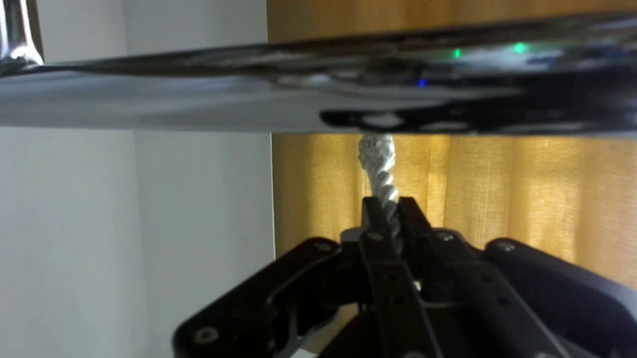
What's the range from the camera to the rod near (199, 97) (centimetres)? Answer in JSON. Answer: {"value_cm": 10.6}
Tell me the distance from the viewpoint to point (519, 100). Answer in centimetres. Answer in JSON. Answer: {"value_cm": 7.8}
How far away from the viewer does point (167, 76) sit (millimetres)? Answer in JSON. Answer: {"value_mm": 108}
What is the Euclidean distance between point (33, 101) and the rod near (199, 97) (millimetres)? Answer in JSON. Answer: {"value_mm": 74}
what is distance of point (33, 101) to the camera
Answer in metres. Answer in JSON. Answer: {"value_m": 0.132}
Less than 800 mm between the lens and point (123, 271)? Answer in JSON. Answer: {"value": false}
